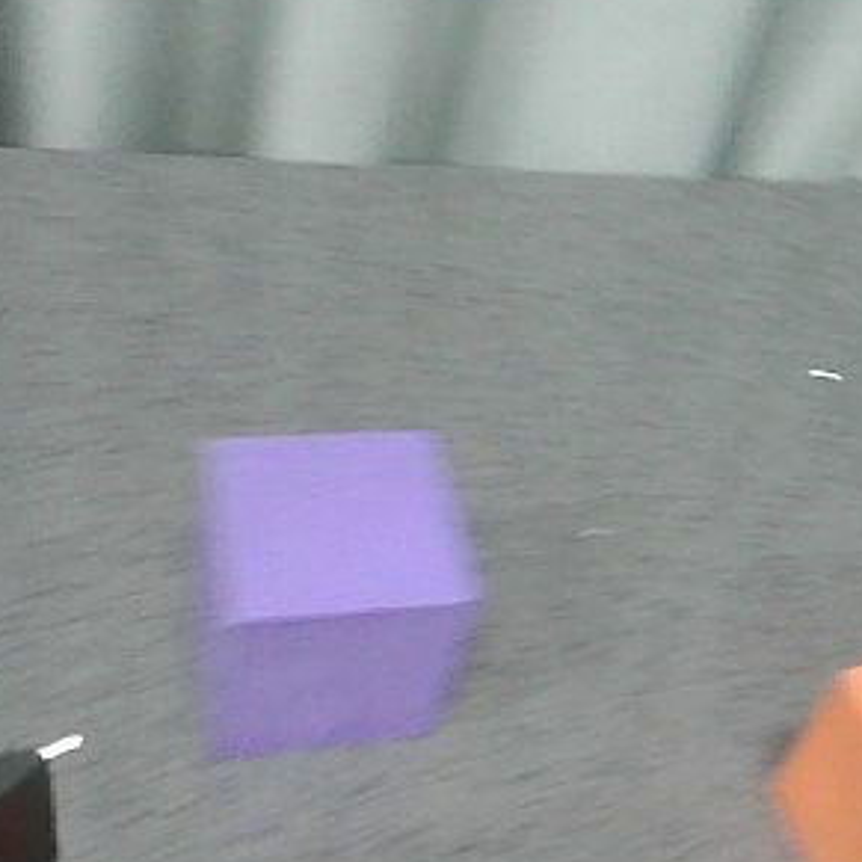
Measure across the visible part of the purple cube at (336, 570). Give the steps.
Real size ≈ 8.3 cm
Endpoints: (330, 433), (344, 741)
Size in the image = √((344 - 330)² + (741 - 433)²) = 308 px
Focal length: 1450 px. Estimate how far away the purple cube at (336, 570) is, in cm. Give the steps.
Depth = focal length × real size / size in the image = 1450 × 8.3 / 308 = 39.1 cm
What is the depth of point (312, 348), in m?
0.503
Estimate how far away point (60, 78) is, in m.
0.542
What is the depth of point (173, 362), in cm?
48.4
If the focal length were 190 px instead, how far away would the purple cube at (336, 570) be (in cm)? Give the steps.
Depth = focal length × real size / size in the image = 190 × 8.3 / 308 = 5.1 cm
